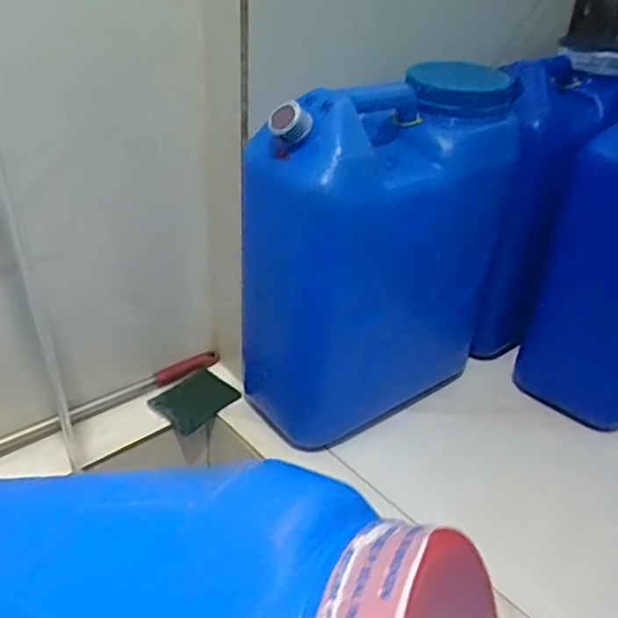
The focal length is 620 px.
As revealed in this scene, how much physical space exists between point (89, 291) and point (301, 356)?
299 mm

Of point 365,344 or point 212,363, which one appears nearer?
point 365,344

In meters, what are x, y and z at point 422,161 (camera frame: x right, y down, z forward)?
(0.125, -0.162, 0.687)

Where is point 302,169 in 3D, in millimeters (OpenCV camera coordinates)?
(-7, -138, 620)

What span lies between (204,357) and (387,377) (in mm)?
292

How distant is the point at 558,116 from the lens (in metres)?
0.803

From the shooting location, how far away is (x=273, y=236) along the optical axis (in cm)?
67.5

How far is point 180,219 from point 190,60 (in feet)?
0.637

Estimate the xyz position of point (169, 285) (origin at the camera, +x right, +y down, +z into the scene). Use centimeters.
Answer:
(-18.5, -3.1, 83.0)

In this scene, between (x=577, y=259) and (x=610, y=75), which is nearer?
(x=610, y=75)

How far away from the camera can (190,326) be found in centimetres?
86.9

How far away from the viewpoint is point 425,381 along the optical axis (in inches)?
31.53

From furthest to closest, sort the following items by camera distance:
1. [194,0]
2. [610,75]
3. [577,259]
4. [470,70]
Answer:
[577,259] > [610,75] > [470,70] > [194,0]

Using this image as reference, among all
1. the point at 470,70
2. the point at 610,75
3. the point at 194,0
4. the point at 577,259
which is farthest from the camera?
the point at 577,259

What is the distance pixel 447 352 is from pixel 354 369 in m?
0.188

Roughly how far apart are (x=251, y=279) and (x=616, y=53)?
668 mm

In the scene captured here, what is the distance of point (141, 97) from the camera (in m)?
0.722

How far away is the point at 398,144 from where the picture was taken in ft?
2.277

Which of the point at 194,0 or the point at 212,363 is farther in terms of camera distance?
the point at 212,363

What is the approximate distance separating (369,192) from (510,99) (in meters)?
0.256

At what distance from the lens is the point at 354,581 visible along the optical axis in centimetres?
20.1

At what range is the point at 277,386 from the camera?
763 mm

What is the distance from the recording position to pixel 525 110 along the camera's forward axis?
755mm
